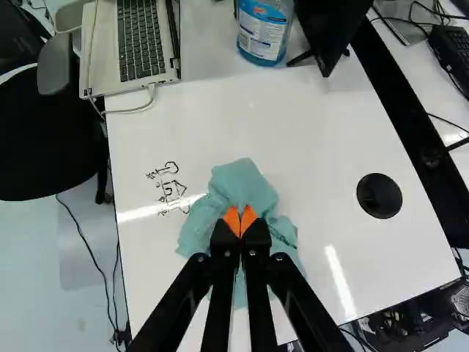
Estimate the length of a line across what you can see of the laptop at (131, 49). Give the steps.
Actual size ~ 22.5 cm
Edge pixels: (82, 49), (179, 49)
Apparent size = 179 - 82 = 97 px
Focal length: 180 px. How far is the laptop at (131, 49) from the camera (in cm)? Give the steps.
Distance from the camera = focal length * actual size / apparent size = 180 * 22.5 / 97 = 41.8 cm
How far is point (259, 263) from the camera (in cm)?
12.0
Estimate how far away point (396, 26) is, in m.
0.426
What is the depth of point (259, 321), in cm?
8.6
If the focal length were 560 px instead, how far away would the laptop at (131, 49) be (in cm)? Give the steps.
Distance from the camera = focal length * actual size / apparent size = 560 * 22.5 / 97 = 129.9 cm
